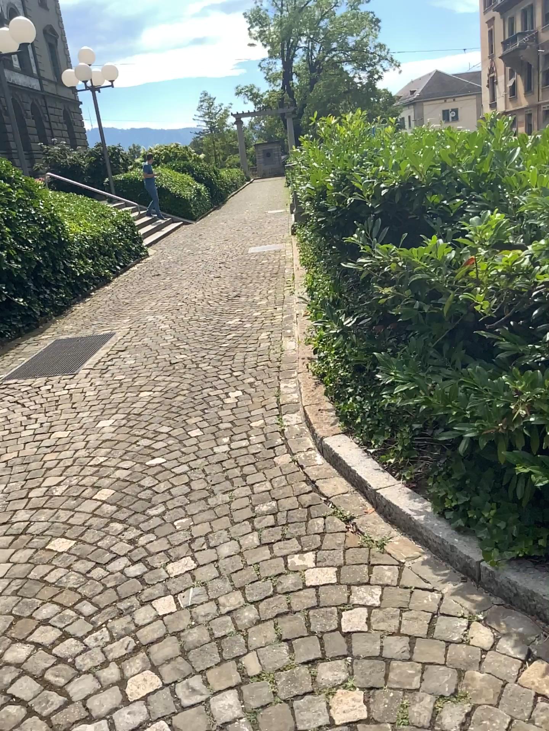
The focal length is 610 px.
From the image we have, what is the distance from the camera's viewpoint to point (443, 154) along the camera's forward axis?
254 centimetres

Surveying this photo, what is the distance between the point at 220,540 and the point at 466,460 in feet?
3.35

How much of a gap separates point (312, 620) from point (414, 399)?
895 millimetres

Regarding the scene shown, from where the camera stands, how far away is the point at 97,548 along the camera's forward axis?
8.25 feet

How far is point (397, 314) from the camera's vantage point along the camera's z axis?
270 cm

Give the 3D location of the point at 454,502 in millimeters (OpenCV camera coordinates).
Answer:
(668, 535, 2242)

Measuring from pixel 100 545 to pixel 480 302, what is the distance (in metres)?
1.79

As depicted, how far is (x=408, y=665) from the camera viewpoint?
172 centimetres

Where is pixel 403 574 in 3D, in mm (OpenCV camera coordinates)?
(447, 746, 2094)

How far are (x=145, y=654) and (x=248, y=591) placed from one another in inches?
16.0

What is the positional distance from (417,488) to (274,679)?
1.02 m

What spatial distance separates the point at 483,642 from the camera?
1.74 metres

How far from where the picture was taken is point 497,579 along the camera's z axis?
1981 mm

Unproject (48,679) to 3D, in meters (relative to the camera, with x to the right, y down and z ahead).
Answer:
(-0.69, 0.99, 1.87)

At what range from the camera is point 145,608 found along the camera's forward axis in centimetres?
213

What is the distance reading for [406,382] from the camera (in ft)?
7.74

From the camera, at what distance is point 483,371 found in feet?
6.82
